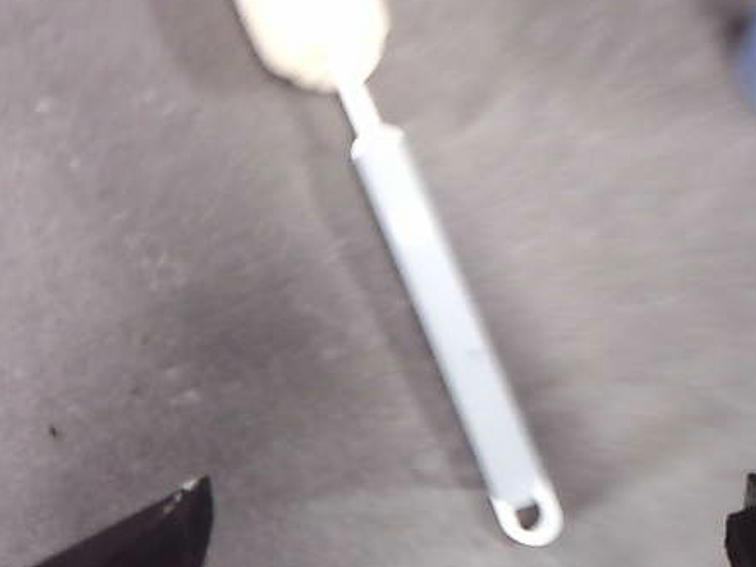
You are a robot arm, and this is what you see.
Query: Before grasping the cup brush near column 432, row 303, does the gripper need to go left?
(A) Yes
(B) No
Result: (A)
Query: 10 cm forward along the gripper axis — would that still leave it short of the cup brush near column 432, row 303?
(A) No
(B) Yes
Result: (B)
